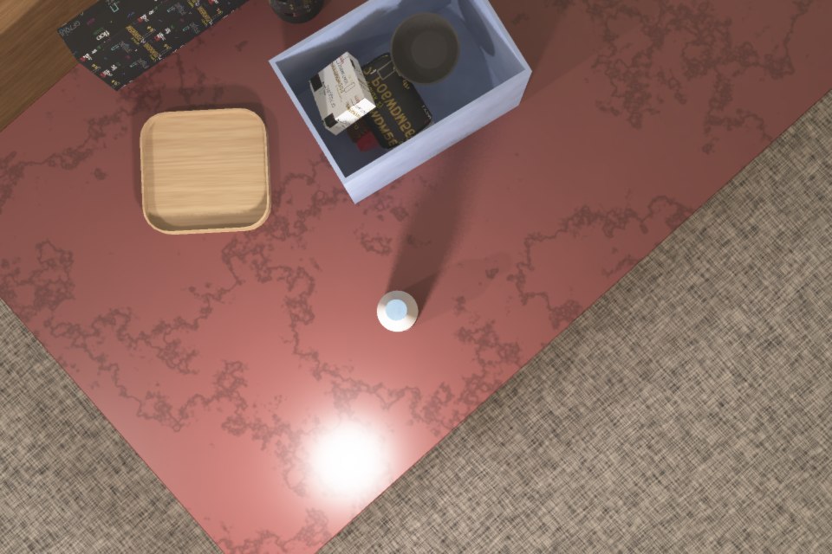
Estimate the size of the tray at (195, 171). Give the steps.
Actual span ≈ 20.1 cm
Endpoints: (141, 174), (269, 168)
Span in the image = √((269 − 141)² + (174 − 168)²) = 128 px
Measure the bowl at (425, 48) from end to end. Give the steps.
Actual span ≈ 10.1 cm
Endpoints: (425, 12), (425, 85)
Span in the image = 85 − 12 = 73 px
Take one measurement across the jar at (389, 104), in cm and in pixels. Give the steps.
Actual span ≈ 12.3 cm
Endpoints: (365, 64), (410, 137)
Span in the image = √((410 − 365)² + (137 − 64)²) = 86 px
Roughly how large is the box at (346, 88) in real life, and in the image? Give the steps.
Actual span ≈ 7.8 cm
Endpoints: (318, 109), (363, 77)
Span in the image = √((363 − 318)² + (109 − 77)²) = 55 px
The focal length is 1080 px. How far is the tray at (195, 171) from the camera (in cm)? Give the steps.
Depth = focal length × actual span ÷ span in the image = 1080 × 20.1 ÷ 128 = 169.6 cm
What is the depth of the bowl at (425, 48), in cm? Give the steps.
Depth = focal length × actual span ÷ span in the image = 1080 × 10.1 ÷ 73 = 149.4 cm
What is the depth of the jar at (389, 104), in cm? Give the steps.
Depth = focal length × actual span ÷ span in the image = 1080 × 12.3 ÷ 86 = 154.5 cm
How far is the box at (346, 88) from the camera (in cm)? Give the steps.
Depth = focal length × actual span ÷ span in the image = 1080 × 7.8 ÷ 55 = 153.2 cm
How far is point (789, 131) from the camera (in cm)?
248.1
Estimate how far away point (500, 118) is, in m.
1.686
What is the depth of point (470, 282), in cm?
167.3
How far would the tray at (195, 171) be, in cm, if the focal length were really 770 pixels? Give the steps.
Depth = focal length × actual span ÷ span in the image = 770 × 20.1 ÷ 128 = 120.9 cm
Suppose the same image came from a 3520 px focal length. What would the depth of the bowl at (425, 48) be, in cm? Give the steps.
Depth = focal length × actual span ÷ span in the image = 3520 × 10.1 ÷ 73 = 487.0 cm
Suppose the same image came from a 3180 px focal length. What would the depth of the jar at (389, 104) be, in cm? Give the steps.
Depth = focal length × actual span ÷ span in the image = 3180 × 12.3 ÷ 86 = 454.8 cm
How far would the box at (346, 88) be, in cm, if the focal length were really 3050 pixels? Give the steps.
Depth = focal length × actual span ÷ span in the image = 3050 × 7.8 ÷ 55 = 432.5 cm
